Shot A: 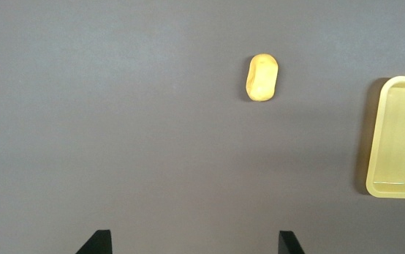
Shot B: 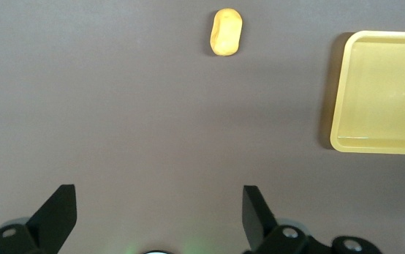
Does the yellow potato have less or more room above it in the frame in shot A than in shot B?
More.
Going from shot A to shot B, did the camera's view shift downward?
Yes.
